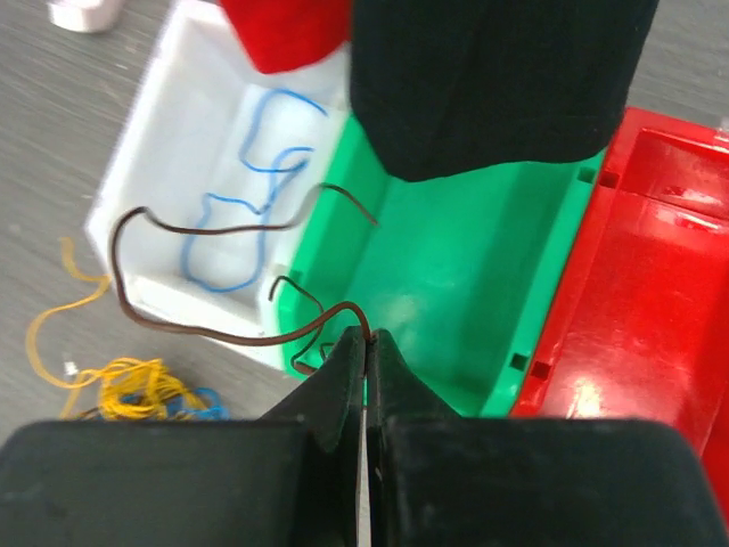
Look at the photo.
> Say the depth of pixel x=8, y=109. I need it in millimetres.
Close to 396 millimetres.
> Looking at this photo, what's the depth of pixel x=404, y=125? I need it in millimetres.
Roughly 131 millimetres.
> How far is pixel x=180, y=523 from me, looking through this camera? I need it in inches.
Somewhere near 1.2 inches.
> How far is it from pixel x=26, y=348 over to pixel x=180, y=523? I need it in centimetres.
Around 41.8 centimetres, point to point.
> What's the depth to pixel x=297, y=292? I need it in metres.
Close to 0.242 metres.
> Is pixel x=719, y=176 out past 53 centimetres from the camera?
no
